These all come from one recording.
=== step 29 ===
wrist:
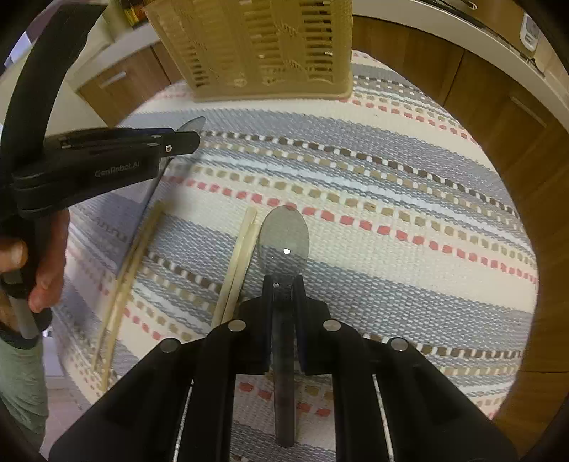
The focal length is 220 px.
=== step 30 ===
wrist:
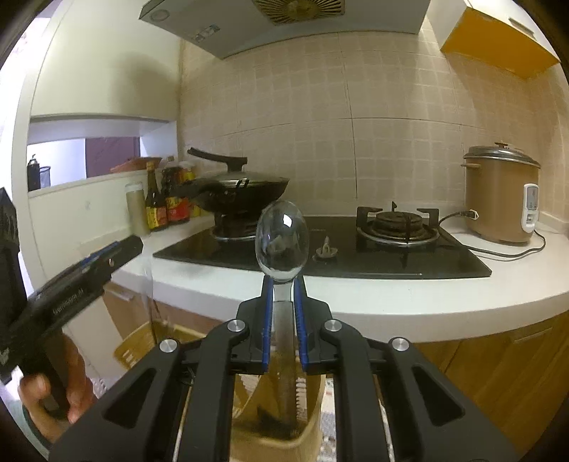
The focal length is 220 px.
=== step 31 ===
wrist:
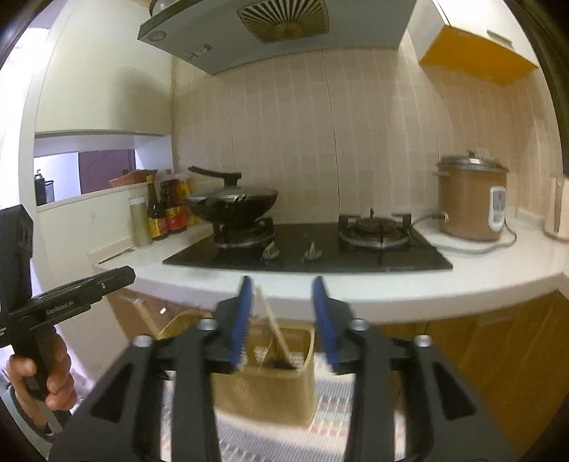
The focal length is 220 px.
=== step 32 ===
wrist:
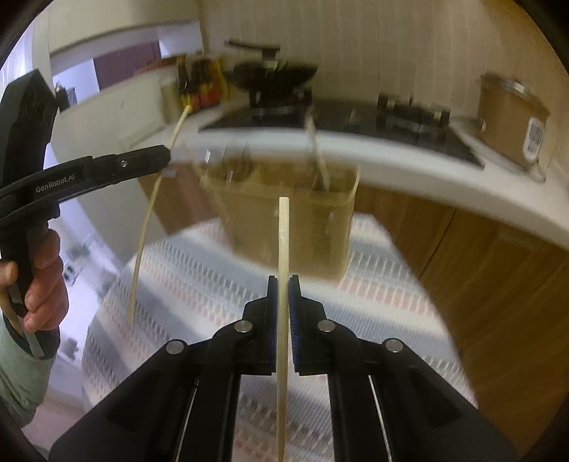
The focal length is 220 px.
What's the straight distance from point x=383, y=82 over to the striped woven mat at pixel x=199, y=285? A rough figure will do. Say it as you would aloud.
Ninety-one centimetres
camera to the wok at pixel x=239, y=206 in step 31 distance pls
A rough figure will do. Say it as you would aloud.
Fifty-eight centimetres
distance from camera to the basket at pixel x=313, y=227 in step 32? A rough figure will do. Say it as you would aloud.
Twenty-four centimetres
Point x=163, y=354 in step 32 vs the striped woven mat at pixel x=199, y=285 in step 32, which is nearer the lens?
Point x=163, y=354 in step 32
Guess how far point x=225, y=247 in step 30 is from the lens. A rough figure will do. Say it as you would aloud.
Fifty-one centimetres
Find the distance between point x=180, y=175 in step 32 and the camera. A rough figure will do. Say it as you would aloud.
Fifty-nine centimetres
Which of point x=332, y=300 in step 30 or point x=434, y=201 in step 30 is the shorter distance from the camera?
Point x=332, y=300 in step 30
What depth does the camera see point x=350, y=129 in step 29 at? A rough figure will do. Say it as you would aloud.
Seventeen centimetres
